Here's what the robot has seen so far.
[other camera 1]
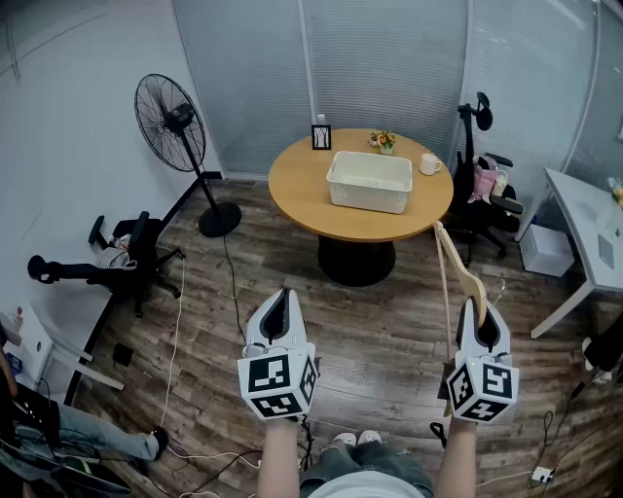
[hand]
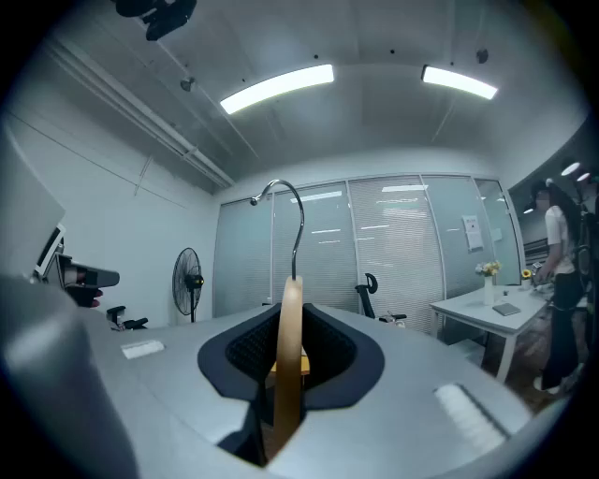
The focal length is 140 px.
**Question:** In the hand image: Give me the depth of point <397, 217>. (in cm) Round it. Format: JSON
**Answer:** {"value_cm": 148}

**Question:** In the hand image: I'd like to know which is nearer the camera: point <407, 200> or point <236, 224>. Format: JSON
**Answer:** {"value": "point <407, 200>"}

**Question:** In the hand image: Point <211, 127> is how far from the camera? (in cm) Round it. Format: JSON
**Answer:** {"value_cm": 167}

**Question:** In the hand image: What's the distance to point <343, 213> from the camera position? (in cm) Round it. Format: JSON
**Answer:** {"value_cm": 167}

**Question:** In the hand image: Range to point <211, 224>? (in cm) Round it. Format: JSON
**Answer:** {"value_cm": 222}

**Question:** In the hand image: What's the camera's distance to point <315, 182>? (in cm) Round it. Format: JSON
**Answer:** {"value_cm": 184}

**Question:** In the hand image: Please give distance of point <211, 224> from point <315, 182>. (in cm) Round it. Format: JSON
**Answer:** {"value_cm": 185}

